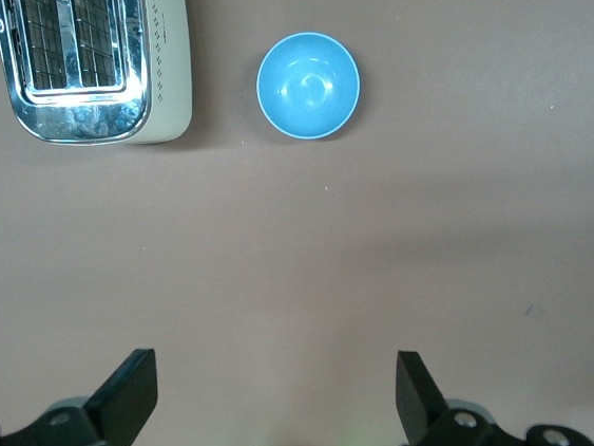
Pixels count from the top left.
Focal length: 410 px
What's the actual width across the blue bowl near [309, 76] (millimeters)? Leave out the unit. 138
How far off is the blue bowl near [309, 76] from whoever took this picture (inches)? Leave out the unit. 22.7
